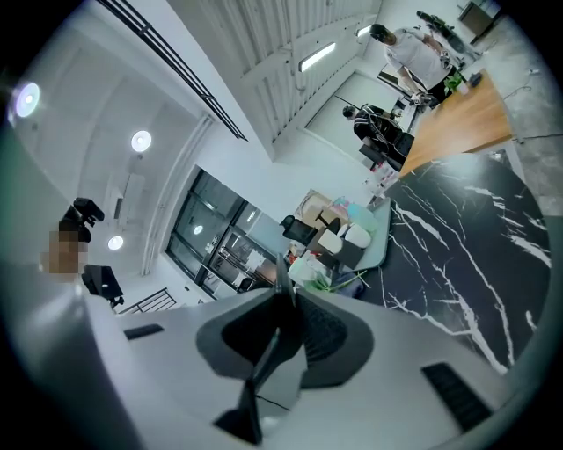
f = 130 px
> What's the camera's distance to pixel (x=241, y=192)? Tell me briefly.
3.25 m from the camera.
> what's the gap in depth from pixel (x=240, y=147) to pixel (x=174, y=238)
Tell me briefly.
About 0.60 m.
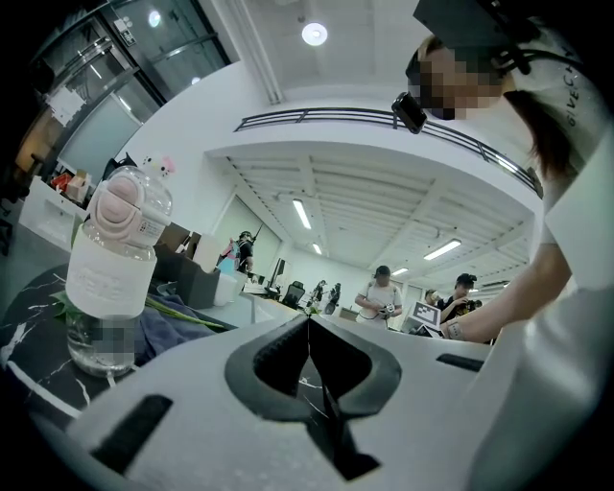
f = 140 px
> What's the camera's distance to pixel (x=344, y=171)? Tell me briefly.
2.11 m from the camera.
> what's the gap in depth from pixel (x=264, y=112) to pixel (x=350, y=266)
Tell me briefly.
About 3.06 m.
